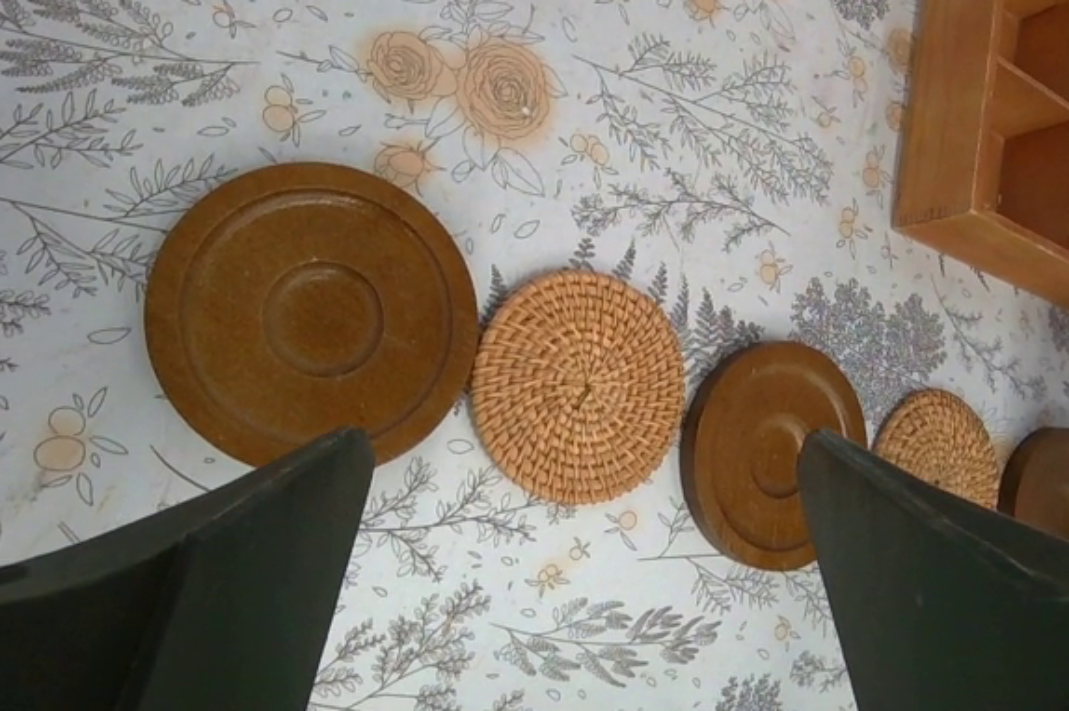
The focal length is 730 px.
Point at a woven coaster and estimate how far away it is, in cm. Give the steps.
Pixel: (578, 376)
Edge pixels: (578, 272), (578, 503)
Size in pixels = 503 - 272 = 231 px
Physical size ≈ 9.5 cm
Distance = focal length * physical size / size in pixels = 730 * 9.5 / 231 = 30.0 cm
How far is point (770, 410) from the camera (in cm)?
34.6
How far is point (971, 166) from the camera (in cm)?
36.5
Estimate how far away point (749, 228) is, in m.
0.354
